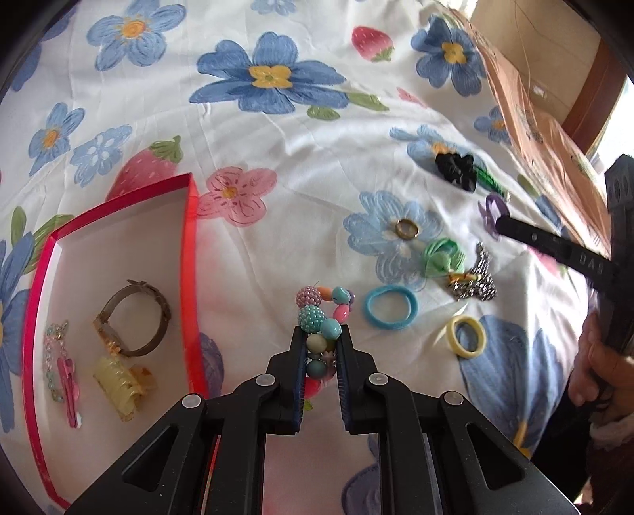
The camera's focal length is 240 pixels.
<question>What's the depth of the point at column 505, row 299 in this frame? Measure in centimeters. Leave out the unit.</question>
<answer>18.7</answer>
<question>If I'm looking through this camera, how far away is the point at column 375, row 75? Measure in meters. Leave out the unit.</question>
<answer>0.410</answer>
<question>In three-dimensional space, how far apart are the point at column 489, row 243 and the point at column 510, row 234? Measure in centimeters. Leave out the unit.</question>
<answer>7.5</answer>
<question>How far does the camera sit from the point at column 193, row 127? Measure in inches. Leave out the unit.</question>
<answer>9.7</answer>
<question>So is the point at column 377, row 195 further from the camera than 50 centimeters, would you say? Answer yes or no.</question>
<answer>No</answer>
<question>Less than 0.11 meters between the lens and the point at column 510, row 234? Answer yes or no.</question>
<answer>No</answer>
